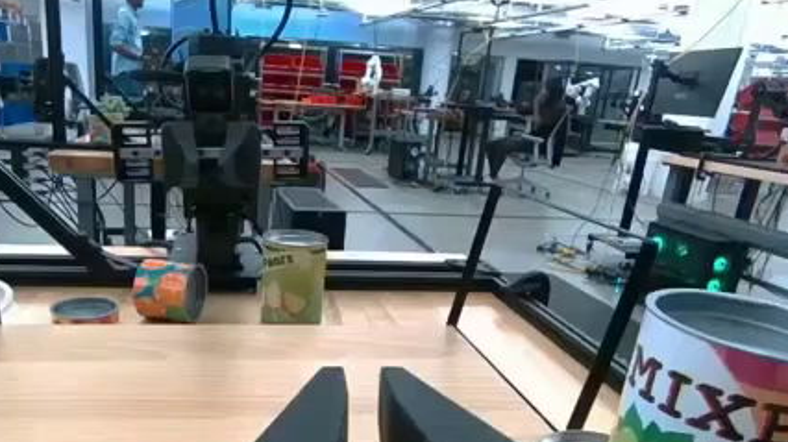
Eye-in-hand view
Taken left-right from the claw, the white can is located 11.8 cm to the right.
From where the picture was taken, the white can is about 18.2 cm away.
In the gripper frame, the vertical correction needed to align with the white can is 4.6 cm down.
